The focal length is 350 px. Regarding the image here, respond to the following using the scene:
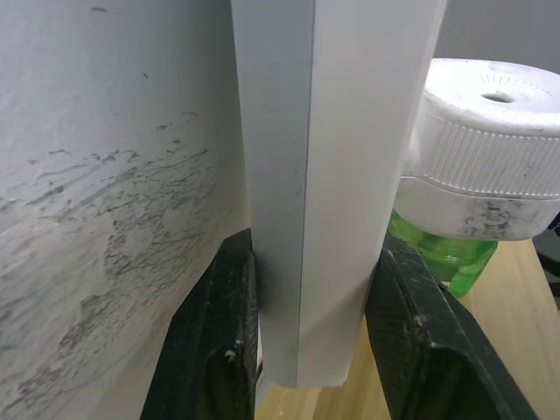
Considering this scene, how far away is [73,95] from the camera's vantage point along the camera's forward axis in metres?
0.061

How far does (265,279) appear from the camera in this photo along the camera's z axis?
8.0 cm

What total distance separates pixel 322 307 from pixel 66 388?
0.215 feet

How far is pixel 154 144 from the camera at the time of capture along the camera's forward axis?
81 mm

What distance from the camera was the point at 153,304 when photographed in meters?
0.103

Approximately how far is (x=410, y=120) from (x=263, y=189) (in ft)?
0.096

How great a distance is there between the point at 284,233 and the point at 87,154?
0.041m

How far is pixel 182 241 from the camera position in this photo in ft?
0.342

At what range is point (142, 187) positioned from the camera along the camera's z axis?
0.082 meters

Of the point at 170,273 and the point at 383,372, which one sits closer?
the point at 383,372

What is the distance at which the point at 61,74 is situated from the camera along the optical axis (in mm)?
59

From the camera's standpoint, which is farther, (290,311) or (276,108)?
(290,311)

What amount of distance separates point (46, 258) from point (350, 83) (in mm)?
65

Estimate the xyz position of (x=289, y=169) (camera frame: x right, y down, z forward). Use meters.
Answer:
(0.002, -0.007, 0.063)

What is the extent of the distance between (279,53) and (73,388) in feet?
0.303

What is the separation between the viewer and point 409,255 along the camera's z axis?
0.246 ft

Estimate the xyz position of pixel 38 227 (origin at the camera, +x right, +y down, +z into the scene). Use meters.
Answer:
(-0.045, 0.004, 0.064)

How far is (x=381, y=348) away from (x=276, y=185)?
40 mm

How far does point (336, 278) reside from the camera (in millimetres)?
76

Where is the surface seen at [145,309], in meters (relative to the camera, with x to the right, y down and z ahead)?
(-0.038, 0.030, 0.100)
